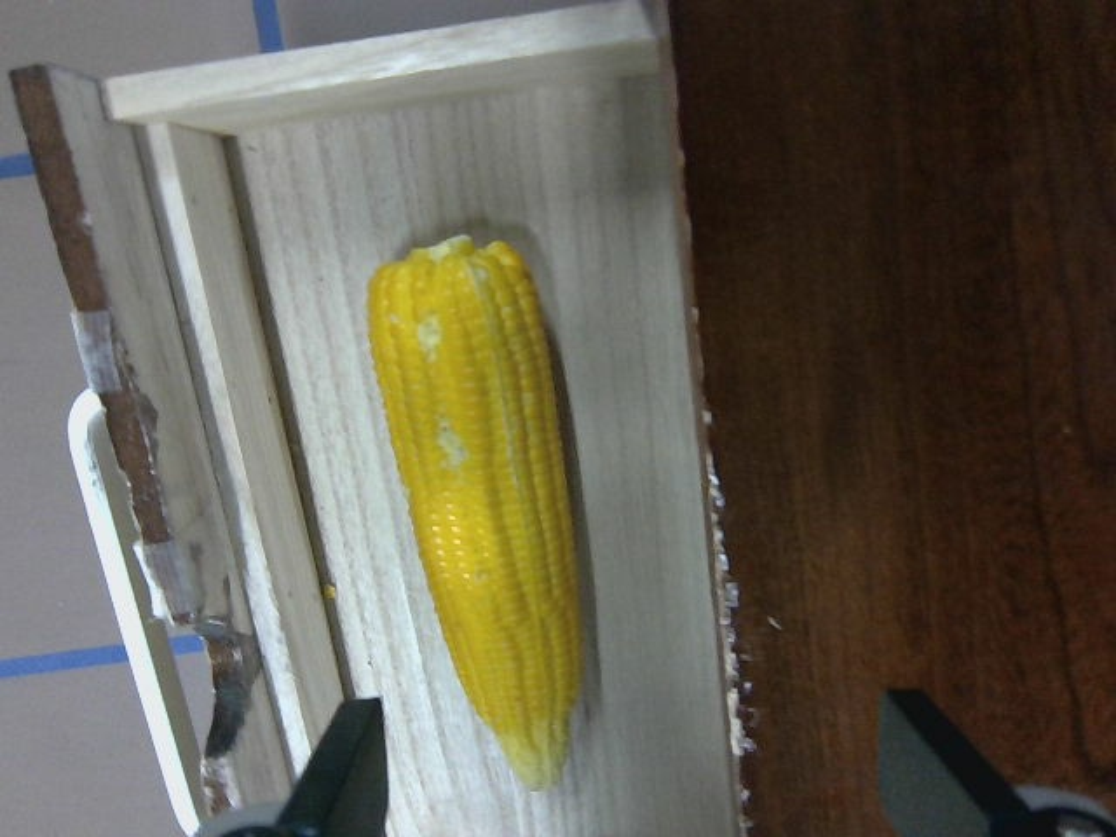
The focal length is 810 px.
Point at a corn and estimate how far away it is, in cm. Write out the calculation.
Location: (480, 558)
Endpoints: (413, 529), (571, 499)
Size in pixels = √((571 - 413)² + (529 - 499)²) = 161 px
Physical size ≈ 4.8 cm
Depth = focal length × physical size / size in pixels = 810 × 4.8 / 161 = 24.1 cm
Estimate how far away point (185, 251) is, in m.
0.219
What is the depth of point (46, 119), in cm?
18.1
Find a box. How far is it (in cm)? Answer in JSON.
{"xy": [907, 349], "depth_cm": 18.6}
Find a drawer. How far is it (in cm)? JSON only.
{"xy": [314, 349], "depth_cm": 26.5}
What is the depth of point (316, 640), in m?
0.272
